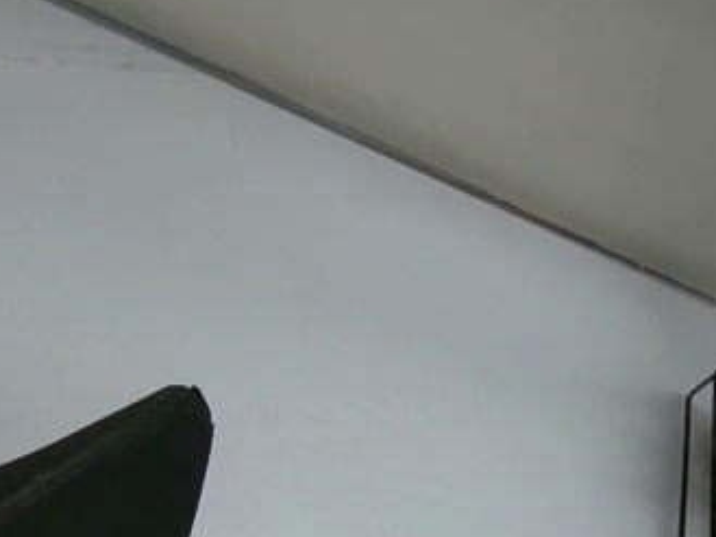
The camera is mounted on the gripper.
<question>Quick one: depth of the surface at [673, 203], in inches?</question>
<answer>29.9in, roughly.</answer>
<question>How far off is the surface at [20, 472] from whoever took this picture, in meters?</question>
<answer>About 0.108m from the camera.</answer>
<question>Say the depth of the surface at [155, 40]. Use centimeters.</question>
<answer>The depth is 70.2cm.</answer>
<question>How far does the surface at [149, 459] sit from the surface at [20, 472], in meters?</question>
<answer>That's roughly 0.024m.</answer>
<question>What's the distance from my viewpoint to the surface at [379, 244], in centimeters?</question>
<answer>About 66.0cm from the camera.</answer>
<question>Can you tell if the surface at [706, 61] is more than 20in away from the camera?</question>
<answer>yes</answer>
